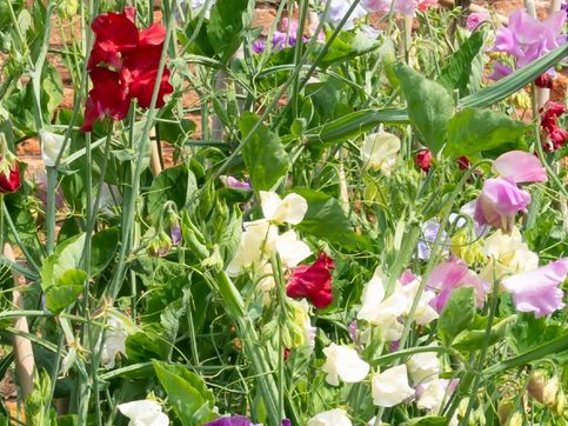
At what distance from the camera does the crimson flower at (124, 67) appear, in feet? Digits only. 4.4
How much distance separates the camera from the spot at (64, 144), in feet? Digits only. 4.6
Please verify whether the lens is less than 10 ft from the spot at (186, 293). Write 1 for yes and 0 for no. 1
